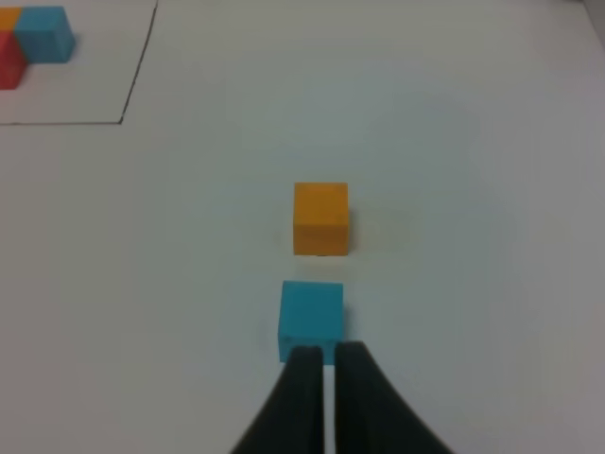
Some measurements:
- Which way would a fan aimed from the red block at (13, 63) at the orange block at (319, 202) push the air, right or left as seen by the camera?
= right
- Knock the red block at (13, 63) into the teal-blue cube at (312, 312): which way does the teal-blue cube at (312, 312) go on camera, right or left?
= right
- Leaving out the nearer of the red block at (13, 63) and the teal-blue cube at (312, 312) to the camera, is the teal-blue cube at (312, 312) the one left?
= no
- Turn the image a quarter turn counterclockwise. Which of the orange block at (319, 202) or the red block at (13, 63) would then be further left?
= the red block
